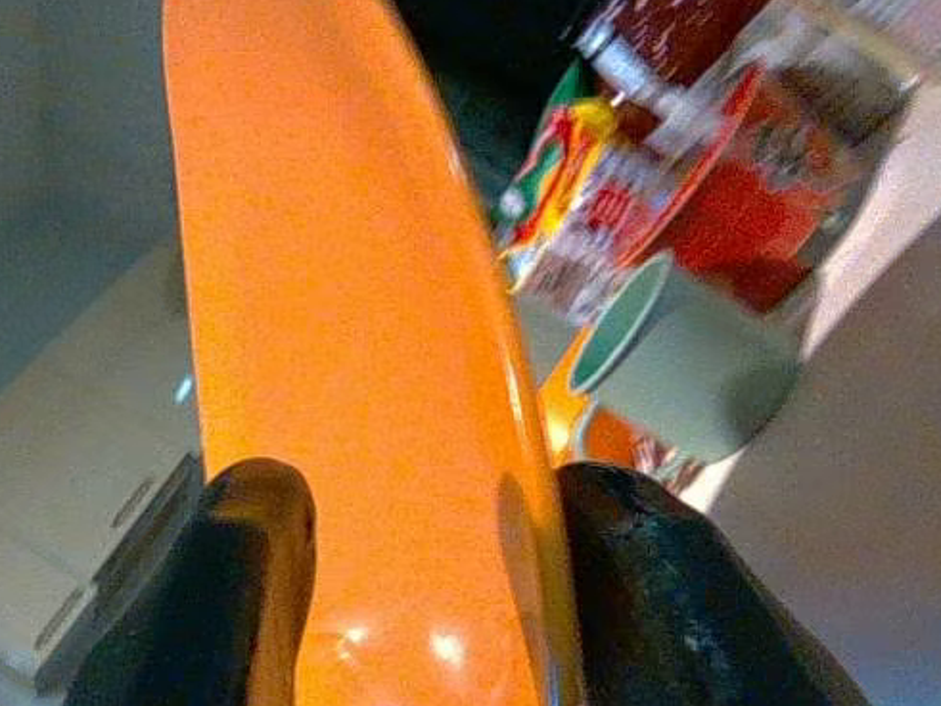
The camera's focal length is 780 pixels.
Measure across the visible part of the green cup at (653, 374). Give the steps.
Real size ≈ 9.8 cm
Edges: (593, 333), (748, 440)
Size in pixels = √((748 - 593)² + (440 - 333)²) = 188 px
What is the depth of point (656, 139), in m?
0.51
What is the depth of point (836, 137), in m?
0.43
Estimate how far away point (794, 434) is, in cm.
32.5
